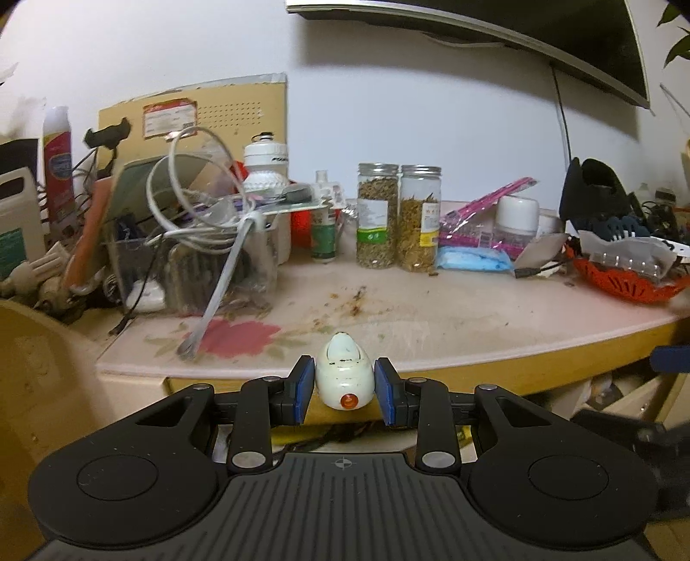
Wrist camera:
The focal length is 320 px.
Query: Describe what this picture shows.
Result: A black gripper with blue fingertips holds a small whitish object with an orange-red spot in front of a cluttered table with jars, bottles, a white cable and a red basket, below a wall-mounted screen.
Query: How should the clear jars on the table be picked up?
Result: Grip one jar at a time around its body, keeping it upright so that it doesn't knock into the other.
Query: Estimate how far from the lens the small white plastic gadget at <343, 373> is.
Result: 142mm
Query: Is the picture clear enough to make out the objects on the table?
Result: Yes, the scene is lit well enough to make out most of the objects, though fine details such as small label text are hard to read.
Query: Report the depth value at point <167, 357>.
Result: 242mm
